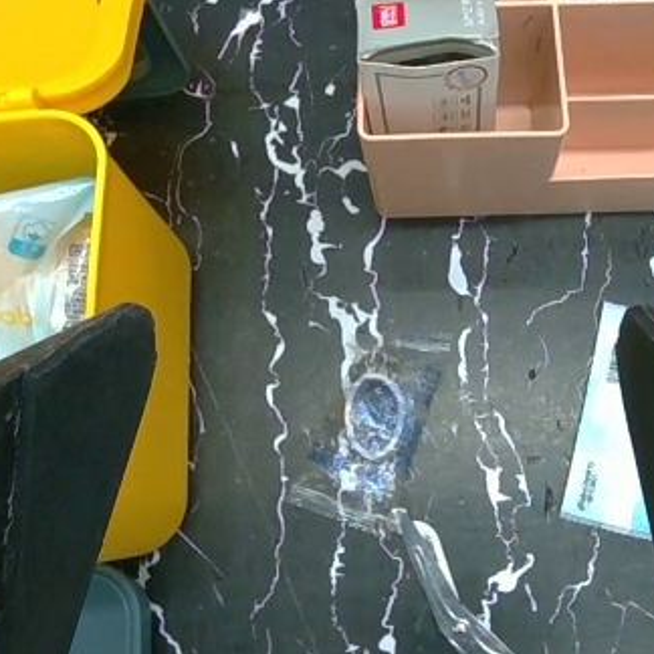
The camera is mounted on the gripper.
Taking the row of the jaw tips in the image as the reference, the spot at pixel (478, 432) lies below it.
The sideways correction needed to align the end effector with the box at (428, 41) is 1.1 centimeters to the right.
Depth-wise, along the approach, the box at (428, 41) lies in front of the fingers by 16.0 centimeters.
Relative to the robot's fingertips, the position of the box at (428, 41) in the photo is higher.
